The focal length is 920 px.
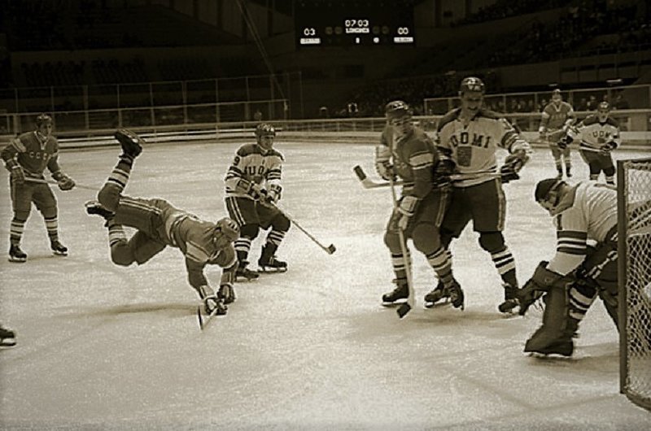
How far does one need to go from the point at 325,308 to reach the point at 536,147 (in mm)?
14110

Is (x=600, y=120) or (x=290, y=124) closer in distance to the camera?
(x=600, y=120)

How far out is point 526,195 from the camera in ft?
41.1

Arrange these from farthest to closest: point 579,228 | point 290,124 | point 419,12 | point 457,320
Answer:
1. point 419,12
2. point 290,124
3. point 457,320
4. point 579,228

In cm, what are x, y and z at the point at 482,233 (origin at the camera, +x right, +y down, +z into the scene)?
(107, 12, 625)

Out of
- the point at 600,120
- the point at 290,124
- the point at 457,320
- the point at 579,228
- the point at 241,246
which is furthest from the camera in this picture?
the point at 290,124

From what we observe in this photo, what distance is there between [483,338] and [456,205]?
1.09 meters

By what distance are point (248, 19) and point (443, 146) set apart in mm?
32297

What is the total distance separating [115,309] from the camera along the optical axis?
6.74 meters

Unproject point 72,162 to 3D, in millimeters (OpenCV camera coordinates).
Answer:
(-6468, -1365, 23578)

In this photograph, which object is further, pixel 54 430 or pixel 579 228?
pixel 579 228

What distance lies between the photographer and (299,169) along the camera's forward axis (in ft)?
59.9

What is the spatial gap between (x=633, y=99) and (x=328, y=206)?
8.94m

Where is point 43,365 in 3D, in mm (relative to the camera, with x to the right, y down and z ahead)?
(-1599, 851, 5223)

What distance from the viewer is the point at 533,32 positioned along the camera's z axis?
30141 mm

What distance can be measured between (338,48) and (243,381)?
98.7ft

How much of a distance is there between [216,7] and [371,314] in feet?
114

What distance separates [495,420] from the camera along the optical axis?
4004 mm

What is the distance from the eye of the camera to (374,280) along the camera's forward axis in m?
7.54

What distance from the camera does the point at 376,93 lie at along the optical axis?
3225 centimetres

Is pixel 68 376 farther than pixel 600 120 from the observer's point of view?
No

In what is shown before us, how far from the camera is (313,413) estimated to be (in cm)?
421

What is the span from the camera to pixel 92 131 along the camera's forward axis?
94.6 ft
